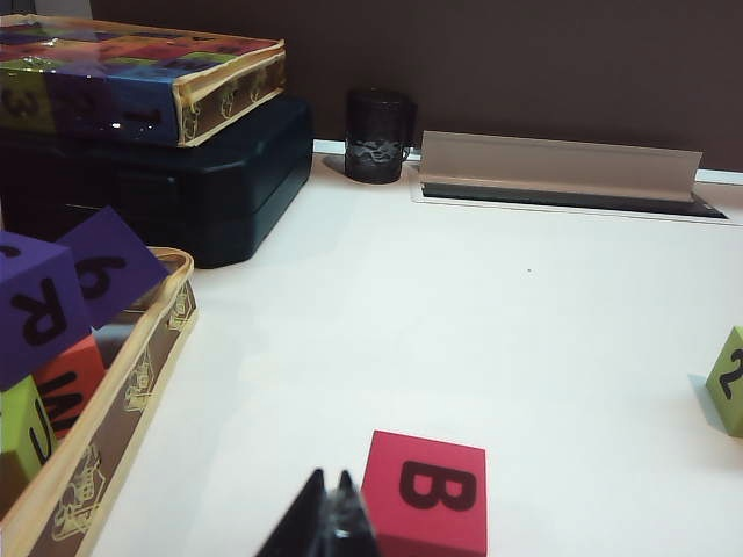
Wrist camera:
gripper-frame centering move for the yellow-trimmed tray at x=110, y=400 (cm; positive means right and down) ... -12.0, 9.2
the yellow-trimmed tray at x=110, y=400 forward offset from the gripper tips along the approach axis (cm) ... 12.5
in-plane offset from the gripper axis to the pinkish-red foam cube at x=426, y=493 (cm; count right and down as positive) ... 2.6, 9.7
